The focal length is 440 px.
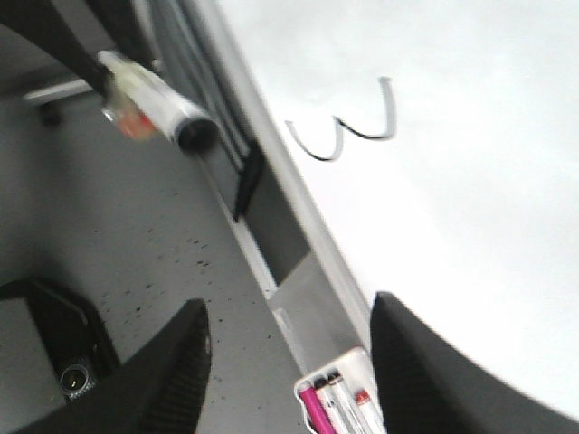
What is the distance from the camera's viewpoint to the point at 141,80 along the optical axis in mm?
175

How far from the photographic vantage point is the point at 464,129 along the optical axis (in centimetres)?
27.1

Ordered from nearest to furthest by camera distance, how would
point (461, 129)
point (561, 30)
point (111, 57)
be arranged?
point (111, 57) < point (561, 30) < point (461, 129)

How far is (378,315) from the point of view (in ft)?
0.35

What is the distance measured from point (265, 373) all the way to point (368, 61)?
0.91 metres

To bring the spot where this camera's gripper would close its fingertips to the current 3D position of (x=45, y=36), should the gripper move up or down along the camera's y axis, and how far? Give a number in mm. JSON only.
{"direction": "up", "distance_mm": 101}

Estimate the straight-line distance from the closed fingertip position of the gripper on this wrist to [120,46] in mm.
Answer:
153

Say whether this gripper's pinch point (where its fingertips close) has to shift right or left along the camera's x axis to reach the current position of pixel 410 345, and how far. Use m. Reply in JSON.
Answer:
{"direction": "right", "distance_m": 0.022}

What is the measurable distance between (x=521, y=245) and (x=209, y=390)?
926 millimetres

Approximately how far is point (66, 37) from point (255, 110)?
0.19 metres

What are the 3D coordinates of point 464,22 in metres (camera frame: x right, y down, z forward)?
(0.102, -0.110, 0.265)

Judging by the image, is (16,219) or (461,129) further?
(16,219)

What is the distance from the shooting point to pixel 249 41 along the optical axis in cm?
36.5

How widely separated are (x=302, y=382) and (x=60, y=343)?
66.2 centimetres

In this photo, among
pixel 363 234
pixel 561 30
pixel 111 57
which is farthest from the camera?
pixel 363 234

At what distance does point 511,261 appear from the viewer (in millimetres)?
262

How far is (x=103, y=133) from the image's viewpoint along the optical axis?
119.3 cm

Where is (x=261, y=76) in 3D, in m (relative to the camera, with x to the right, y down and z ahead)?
(-0.025, -0.106, 0.360)

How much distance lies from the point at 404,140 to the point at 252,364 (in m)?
0.89

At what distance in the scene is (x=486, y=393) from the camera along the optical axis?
0.231 feet

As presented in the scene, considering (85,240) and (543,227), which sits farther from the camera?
(85,240)

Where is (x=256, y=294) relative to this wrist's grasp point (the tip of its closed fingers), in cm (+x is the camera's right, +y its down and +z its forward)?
(-9.4, 18.8, 100.4)

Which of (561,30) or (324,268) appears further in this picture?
(324,268)

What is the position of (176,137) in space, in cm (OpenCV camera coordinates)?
(-3.7, -2.2, 14.3)

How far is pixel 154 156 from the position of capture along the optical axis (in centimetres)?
119.7

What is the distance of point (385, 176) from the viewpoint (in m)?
0.30

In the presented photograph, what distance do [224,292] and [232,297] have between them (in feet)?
0.08
